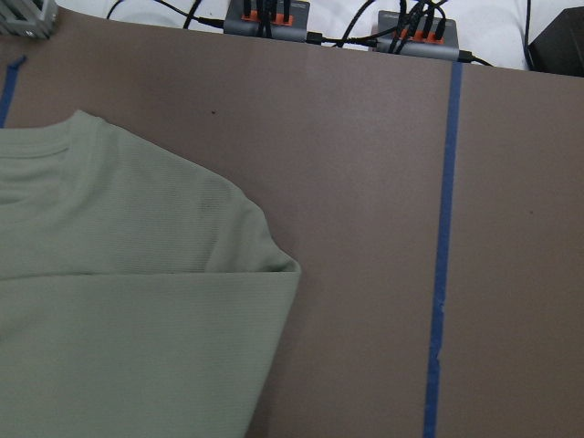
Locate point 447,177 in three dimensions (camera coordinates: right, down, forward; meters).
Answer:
(0.138, -0.036, 0.376)

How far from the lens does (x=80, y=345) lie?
1.110 feet

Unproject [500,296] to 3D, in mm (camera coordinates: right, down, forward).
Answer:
(176, 66, 357)

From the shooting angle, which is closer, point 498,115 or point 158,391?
point 158,391

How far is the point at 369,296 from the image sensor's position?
1.163 ft

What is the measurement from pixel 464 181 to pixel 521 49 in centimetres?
25.2

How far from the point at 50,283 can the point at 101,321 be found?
0.054 metres

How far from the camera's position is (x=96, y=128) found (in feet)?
1.207

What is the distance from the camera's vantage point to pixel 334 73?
1.287ft

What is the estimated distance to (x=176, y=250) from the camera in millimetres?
358

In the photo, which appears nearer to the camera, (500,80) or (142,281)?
(142,281)

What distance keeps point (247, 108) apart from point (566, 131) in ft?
0.963

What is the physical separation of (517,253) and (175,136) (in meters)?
0.317

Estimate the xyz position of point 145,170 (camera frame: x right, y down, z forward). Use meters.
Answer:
(-0.129, -0.042, 0.369)

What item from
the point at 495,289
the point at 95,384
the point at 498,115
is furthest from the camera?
the point at 498,115

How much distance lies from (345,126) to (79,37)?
0.853 ft

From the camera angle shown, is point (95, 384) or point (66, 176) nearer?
point (95, 384)

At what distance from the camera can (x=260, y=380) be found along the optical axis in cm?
33.4

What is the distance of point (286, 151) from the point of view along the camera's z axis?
1.237 feet

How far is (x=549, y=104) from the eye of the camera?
392 millimetres

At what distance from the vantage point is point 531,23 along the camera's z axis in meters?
0.518

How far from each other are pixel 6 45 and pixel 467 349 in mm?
491

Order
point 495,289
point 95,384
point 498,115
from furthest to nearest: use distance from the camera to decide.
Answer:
point 498,115
point 495,289
point 95,384
